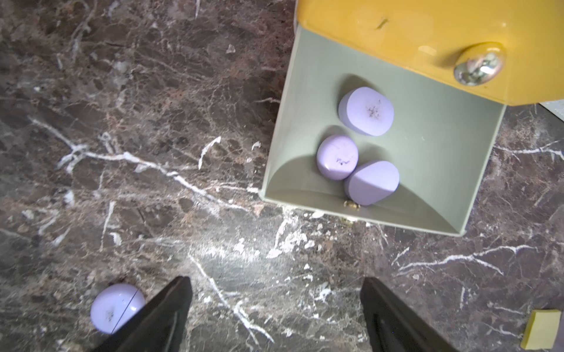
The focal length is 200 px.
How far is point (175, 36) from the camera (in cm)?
20.6
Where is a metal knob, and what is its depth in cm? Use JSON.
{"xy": [480, 61], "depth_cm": 11.5}
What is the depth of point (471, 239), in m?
0.327
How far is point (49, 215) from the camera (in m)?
0.204
